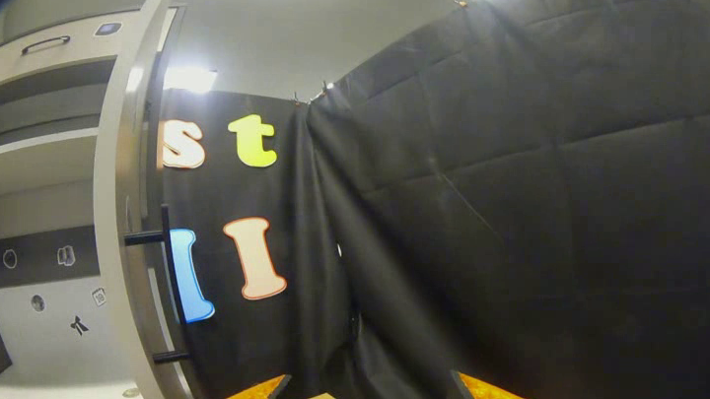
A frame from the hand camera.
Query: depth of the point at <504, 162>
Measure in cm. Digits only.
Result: 63.0
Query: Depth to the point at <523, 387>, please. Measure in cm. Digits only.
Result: 53.1
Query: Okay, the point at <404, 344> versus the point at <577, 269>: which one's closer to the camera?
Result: point at <577, 269>
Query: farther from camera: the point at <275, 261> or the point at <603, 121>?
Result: point at <275, 261>
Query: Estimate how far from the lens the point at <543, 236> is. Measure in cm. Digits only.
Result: 55.1
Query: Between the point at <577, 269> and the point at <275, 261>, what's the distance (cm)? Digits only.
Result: 87.3
